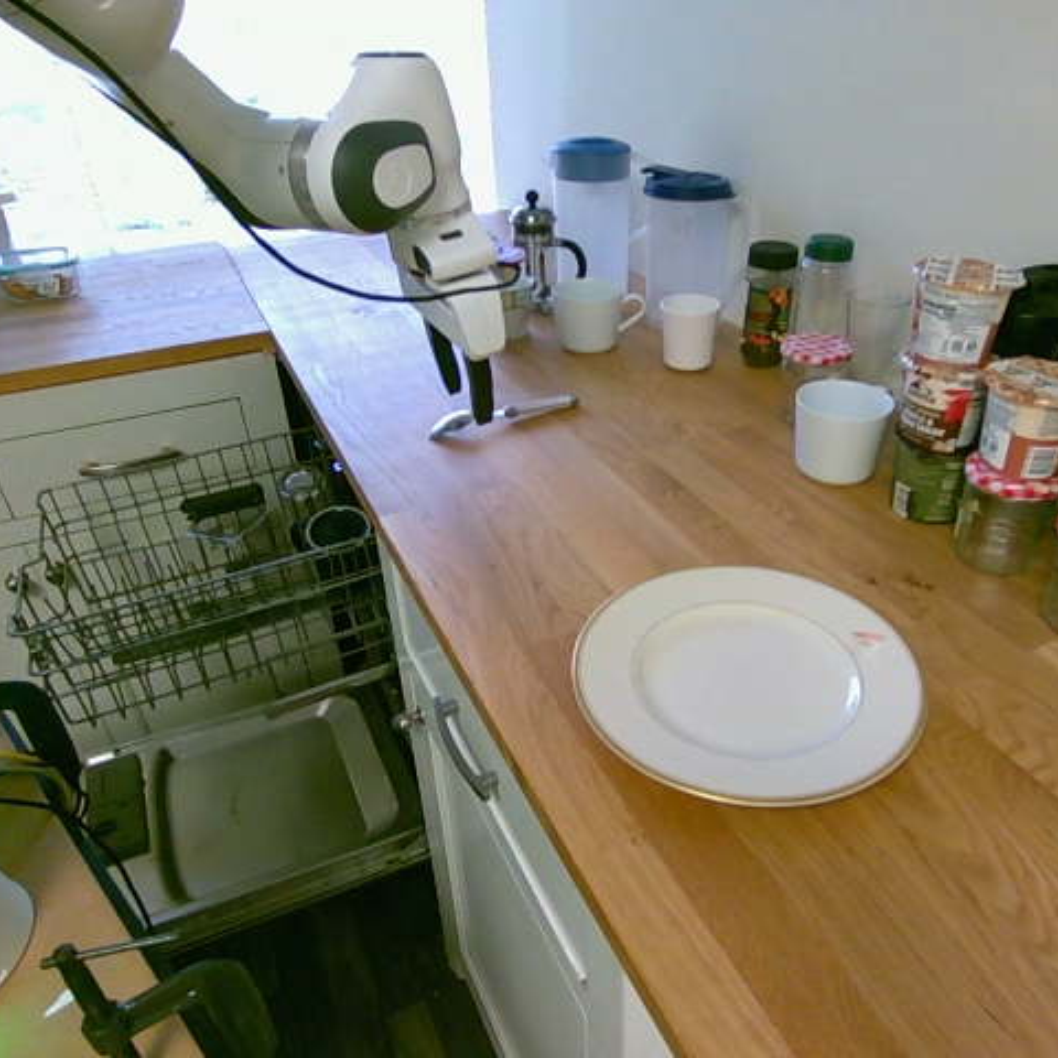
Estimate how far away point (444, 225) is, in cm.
77.7
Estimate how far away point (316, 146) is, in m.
0.665
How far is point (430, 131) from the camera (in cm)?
73.0
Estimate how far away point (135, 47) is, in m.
0.507
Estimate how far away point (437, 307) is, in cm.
83.8
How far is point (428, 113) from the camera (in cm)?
72.3
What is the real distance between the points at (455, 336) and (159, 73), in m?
0.308
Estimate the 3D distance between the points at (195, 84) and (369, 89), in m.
0.130
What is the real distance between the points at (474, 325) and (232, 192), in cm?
22.7
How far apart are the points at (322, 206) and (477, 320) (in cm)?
16.3
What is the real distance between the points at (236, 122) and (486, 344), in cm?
26.9
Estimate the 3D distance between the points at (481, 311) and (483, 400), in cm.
12.1
